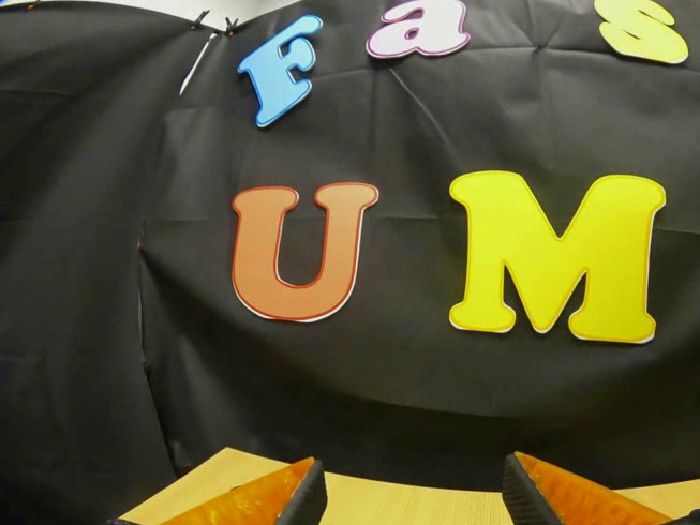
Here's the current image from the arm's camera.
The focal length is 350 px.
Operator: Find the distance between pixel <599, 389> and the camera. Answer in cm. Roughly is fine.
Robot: Roughly 39cm.
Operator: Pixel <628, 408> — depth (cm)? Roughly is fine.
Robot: Roughly 37cm.
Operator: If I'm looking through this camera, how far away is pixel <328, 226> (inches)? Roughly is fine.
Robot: Roughly 23in.
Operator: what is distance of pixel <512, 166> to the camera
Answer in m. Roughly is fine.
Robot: Roughly 0.45m.
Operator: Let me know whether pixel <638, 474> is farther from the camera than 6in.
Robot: Yep.
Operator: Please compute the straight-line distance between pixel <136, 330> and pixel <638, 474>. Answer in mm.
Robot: Roughly 1131mm.
